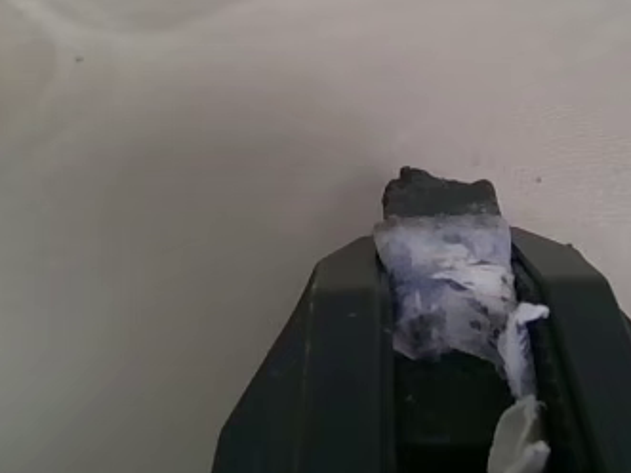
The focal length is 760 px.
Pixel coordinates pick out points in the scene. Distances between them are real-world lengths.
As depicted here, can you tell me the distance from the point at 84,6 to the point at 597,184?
0.319ft

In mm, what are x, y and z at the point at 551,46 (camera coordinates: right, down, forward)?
(42, -34, 130)

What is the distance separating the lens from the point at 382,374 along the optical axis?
0.064 metres

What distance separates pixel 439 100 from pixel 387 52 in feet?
0.046

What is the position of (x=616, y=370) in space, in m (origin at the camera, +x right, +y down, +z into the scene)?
(0.026, 0.011, 0.063)

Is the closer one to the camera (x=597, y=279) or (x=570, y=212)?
(x=597, y=279)

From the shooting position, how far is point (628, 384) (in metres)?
0.062

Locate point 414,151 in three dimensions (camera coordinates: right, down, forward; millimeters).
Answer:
(16, -13, 119)

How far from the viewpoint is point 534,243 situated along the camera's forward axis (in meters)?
0.084

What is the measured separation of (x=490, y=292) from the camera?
0.244ft

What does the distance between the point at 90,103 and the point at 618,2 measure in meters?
0.097

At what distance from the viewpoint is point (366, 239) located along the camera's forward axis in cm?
9.1

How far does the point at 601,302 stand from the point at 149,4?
103 millimetres

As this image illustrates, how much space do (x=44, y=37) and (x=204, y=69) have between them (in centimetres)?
3.1

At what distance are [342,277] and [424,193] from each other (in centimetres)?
1.8

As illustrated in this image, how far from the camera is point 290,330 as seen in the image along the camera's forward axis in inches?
2.88

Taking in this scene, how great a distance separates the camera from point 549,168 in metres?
0.116

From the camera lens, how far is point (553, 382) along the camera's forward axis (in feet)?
0.207

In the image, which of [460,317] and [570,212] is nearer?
[460,317]

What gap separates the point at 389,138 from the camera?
0.120 metres

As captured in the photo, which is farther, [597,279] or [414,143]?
[414,143]
